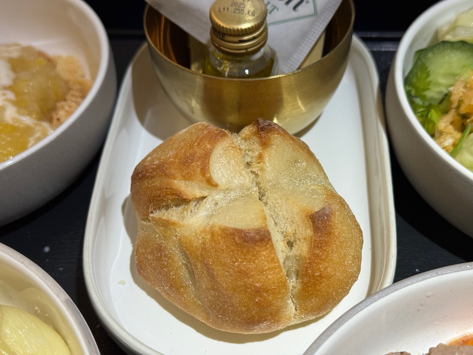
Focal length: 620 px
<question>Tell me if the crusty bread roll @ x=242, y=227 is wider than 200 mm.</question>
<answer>No.</answer>
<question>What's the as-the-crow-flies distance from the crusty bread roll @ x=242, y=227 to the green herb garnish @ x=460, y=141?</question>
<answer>9.1 cm</answer>
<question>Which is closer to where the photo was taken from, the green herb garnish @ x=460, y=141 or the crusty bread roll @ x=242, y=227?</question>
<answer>The crusty bread roll, by the look of it.</answer>
